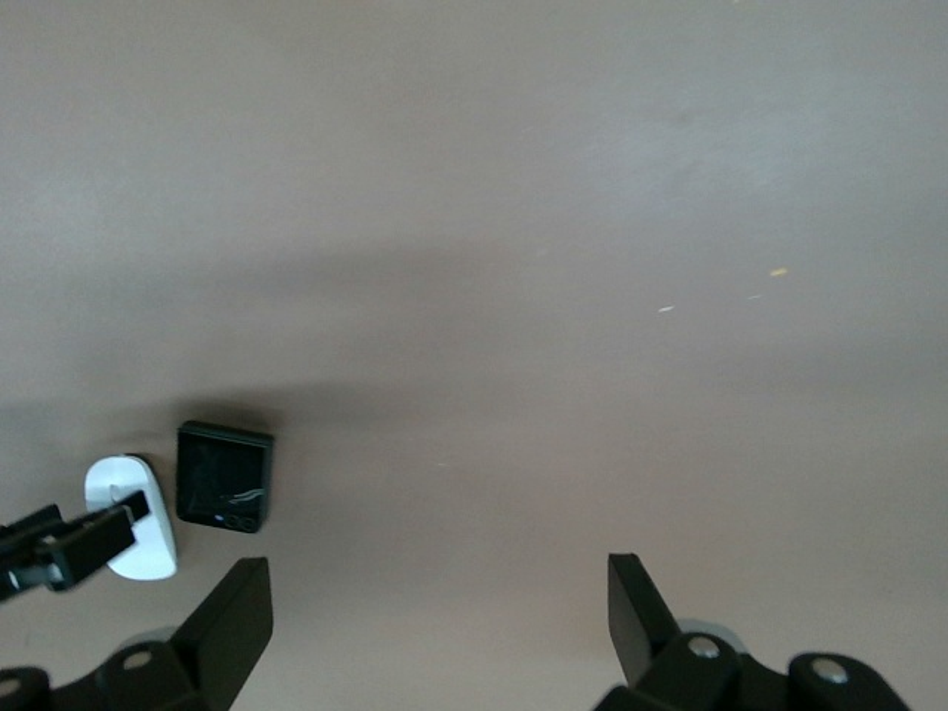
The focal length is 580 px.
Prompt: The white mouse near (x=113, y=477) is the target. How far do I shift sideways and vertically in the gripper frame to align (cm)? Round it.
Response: 27 centimeters left, 7 centimeters down

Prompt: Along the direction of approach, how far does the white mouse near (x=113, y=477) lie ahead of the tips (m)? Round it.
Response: 0.28 meters

